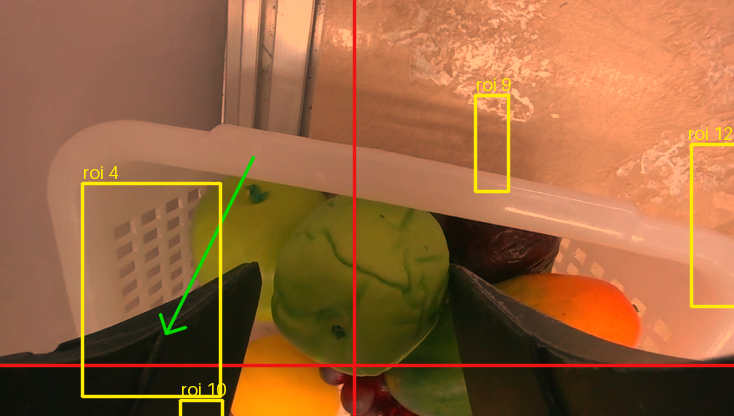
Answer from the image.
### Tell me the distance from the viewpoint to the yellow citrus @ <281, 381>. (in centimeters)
24.6

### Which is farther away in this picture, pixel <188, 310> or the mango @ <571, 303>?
mango @ <571, 303>

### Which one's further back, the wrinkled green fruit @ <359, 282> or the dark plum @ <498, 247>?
dark plum

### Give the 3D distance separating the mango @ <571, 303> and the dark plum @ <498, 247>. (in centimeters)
4.0

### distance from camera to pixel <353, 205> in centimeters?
13.1

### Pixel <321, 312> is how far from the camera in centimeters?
12.3

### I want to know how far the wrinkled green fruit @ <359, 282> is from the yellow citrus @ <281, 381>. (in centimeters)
16.5

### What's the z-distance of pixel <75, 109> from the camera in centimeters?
13.9

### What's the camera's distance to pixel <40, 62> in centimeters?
12.3

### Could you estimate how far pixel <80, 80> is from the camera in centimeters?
13.9

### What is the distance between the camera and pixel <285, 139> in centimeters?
11.9

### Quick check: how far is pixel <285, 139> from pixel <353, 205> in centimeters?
3.2

